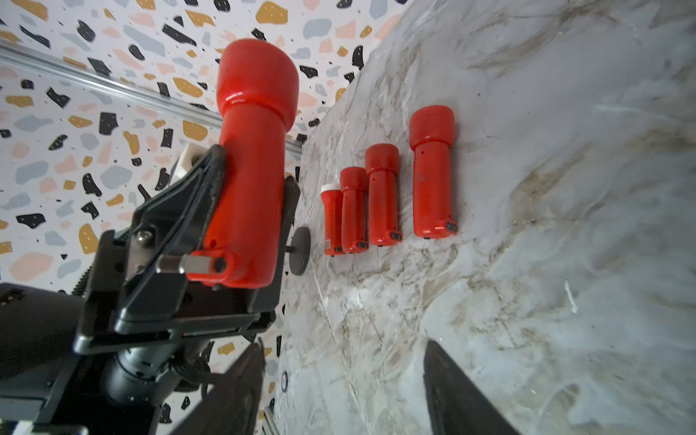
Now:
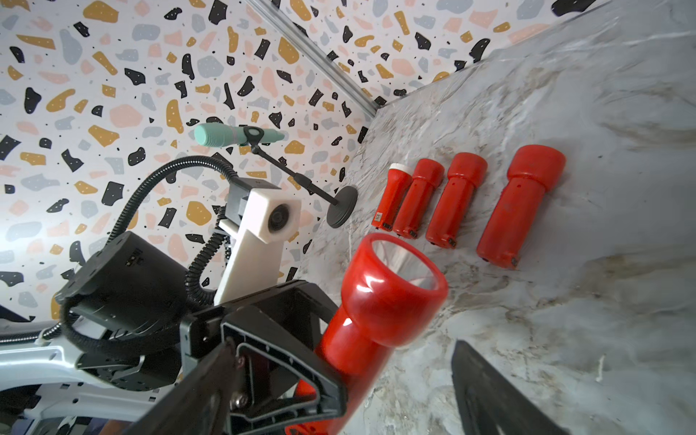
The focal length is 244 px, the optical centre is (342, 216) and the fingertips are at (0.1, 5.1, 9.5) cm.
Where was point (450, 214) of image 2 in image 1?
[383, 208]
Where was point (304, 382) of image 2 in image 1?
out of view
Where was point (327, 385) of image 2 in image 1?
out of view
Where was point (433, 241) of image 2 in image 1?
[379, 244]
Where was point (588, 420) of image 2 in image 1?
[587, 363]
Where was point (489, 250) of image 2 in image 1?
[425, 226]
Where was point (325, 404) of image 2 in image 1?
out of view
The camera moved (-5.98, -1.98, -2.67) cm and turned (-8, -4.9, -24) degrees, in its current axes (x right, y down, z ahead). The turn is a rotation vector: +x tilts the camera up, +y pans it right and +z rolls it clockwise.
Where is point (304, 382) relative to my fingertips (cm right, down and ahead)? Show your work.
In image 1: out of view, so can't triangulate
Depth by eye ≈ 13.2 cm
Right of the camera ≈ -2.1 cm
Down from the camera ≈ 8.4 cm
Offset = (right, down, depth) - fingertips = (-2.1, 8.4, 13.2) - (0.1, 5.1, 9.5) = (-2.2, 3.3, 3.7) cm
Between the fingers? no
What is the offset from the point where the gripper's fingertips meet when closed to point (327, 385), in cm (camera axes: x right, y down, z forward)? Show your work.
In image 1: out of view, so can't triangulate
Depth by eye ≈ 11.7 cm
Right of the camera ≈ -0.8 cm
Down from the camera ≈ 7.6 cm
Offset = (right, down, depth) - fingertips = (-0.8, 7.6, 11.7) - (0.1, 5.1, 9.5) = (-0.9, 2.5, 2.2) cm
Between the fingers? no
